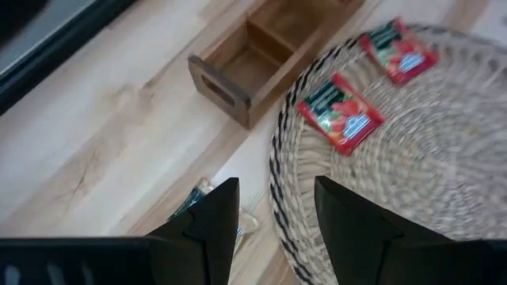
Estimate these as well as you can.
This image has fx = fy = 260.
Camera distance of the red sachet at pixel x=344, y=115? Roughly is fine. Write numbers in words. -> Two hundred eighty millimetres.
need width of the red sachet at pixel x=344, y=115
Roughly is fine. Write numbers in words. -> Seventy-three millimetres.
